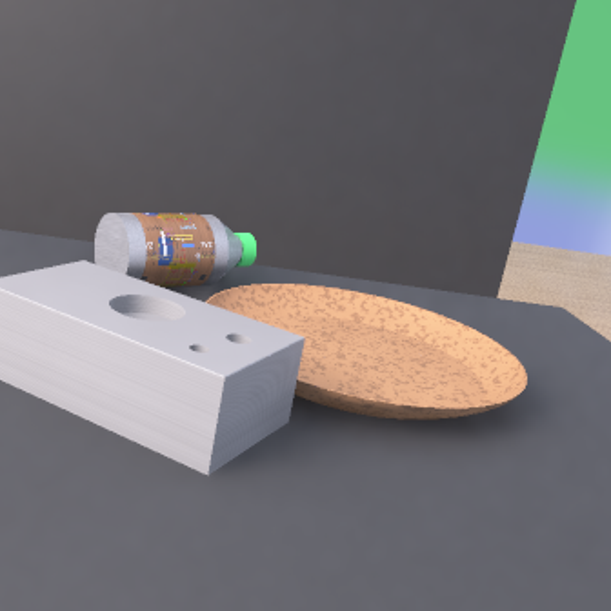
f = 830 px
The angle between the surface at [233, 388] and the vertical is 0°.
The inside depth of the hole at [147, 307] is 1.1 cm.
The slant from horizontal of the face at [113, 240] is 90°.
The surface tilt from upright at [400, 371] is 90°.
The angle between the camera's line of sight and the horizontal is 17°.
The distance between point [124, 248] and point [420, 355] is 23.8 cm.
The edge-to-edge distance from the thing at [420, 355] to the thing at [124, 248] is 4.4 cm.
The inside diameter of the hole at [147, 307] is 4.4 cm.
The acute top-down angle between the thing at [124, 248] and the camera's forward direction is 48°.
